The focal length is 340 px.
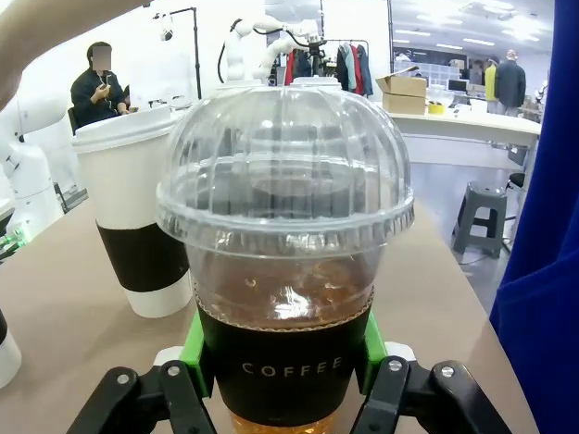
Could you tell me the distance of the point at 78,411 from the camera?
172 millimetres

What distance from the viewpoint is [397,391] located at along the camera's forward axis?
8.5cm

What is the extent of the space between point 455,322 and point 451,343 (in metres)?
0.026

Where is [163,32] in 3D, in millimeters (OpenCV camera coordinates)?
(-969, -1428, 2199)

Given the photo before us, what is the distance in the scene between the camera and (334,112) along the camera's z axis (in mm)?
95

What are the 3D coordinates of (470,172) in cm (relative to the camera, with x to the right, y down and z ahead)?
(218.1, -54.9, 364.1)

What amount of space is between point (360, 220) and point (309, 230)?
0.014m

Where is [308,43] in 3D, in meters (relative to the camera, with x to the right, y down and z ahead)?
(0.136, -1.224, 2.143)

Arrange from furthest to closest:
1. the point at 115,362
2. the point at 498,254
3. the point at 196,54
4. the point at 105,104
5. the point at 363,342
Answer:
the point at 105,104 → the point at 196,54 → the point at 498,254 → the point at 115,362 → the point at 363,342

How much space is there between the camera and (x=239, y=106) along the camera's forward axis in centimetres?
9.6

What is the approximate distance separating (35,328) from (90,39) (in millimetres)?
3564

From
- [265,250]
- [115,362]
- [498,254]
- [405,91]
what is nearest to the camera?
[265,250]

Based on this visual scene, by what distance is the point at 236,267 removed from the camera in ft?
0.306

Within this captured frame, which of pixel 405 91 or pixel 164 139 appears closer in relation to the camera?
pixel 164 139

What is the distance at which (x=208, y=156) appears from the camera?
9.3 cm

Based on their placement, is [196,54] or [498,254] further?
[196,54]

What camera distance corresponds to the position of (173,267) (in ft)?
0.854

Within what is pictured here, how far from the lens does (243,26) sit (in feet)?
6.432

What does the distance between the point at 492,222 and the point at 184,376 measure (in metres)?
2.296

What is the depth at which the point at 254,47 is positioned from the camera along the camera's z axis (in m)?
2.253

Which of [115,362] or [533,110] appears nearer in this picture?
[115,362]

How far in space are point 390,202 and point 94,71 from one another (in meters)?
3.111

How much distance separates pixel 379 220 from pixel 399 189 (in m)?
0.015
